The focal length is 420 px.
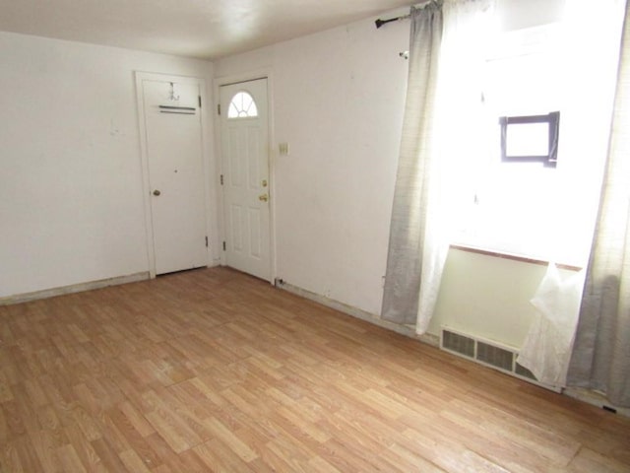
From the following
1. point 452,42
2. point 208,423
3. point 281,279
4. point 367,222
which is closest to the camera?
point 208,423

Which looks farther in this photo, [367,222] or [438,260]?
[367,222]

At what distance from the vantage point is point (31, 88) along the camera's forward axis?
12.5 ft

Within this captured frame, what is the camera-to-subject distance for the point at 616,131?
6.74 feet

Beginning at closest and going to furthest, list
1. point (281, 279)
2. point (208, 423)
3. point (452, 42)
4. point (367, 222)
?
point (208, 423)
point (452, 42)
point (367, 222)
point (281, 279)

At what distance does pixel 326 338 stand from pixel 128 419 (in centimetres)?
150

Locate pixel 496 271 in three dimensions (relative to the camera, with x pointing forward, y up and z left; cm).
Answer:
(273, -23, -118)

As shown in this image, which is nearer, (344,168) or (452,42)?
(452,42)

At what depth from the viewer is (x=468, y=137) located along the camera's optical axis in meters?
2.68

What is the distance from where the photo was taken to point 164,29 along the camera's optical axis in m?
3.51

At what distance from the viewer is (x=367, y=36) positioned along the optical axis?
128 inches

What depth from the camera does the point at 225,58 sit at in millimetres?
4719

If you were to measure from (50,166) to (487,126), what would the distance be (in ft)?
12.6

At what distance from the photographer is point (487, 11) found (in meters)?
2.49

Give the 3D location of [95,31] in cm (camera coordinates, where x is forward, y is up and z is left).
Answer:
(359, 176, 187)

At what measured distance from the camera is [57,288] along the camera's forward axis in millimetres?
4176

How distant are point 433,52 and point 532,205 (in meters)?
1.17

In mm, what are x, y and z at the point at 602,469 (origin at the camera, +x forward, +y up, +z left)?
(1928, -1069, -1322)

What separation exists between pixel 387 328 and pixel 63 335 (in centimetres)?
257

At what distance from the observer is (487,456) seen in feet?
6.55

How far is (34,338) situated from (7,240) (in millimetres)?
1165

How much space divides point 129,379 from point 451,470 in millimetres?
1950
